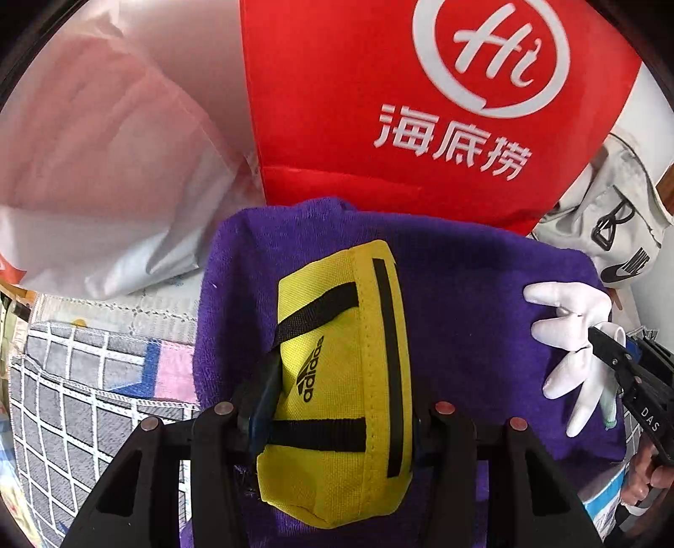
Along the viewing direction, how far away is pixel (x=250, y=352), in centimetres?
12.9

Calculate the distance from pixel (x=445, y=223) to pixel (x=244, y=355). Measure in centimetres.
14.5

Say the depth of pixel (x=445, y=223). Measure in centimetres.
15.3

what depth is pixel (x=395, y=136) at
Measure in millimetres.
113

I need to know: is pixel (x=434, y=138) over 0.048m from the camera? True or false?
true

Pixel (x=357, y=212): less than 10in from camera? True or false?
true

